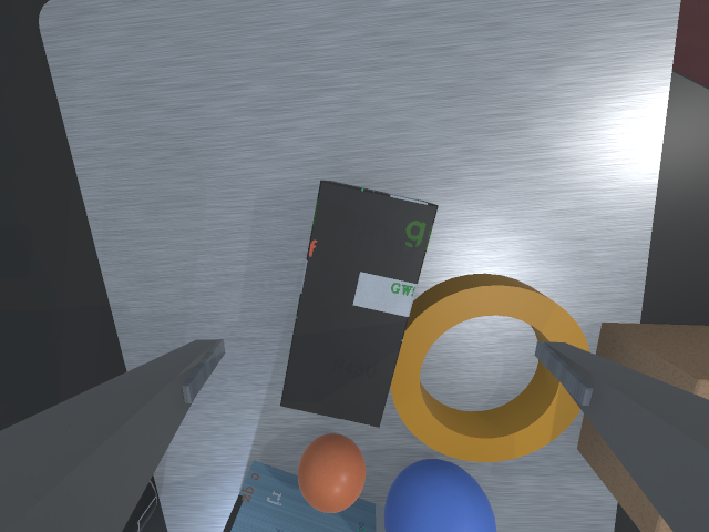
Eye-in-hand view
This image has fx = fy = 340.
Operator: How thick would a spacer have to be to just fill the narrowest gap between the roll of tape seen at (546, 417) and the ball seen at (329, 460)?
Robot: approx. 0.036 metres
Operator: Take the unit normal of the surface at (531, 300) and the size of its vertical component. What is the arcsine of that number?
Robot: approx. 90°
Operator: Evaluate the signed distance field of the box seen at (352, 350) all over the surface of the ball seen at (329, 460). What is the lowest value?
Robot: approx. 0.033 metres
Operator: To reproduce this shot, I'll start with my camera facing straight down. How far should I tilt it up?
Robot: approx. 14°
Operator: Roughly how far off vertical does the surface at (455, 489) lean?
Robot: approx. 12°
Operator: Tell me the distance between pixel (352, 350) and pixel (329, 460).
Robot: approx. 0.078 metres
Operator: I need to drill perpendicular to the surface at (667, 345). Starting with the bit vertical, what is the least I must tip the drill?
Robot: approx. 90°
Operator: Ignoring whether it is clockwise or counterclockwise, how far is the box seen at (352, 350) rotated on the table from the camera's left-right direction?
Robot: approx. 78°
